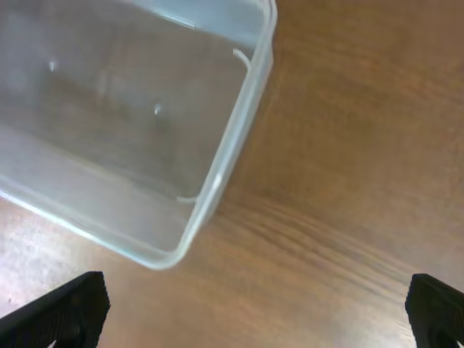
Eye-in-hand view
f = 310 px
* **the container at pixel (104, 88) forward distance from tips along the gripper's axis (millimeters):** 237
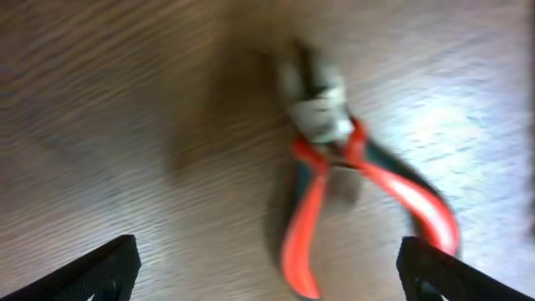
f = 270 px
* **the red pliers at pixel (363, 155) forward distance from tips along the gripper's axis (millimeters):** 11
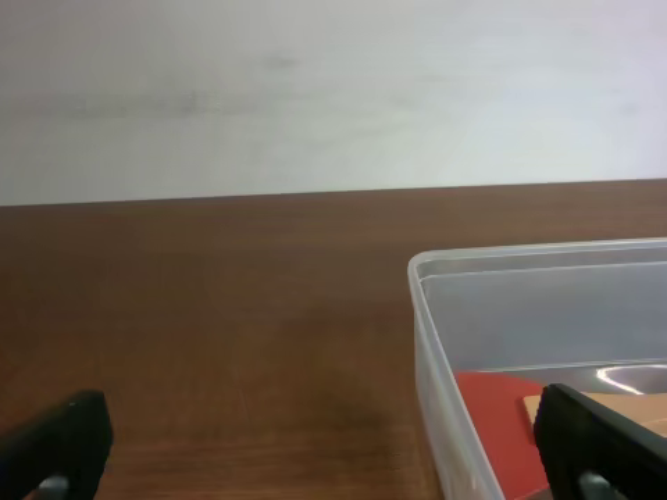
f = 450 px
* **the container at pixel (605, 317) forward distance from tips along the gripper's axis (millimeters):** 186
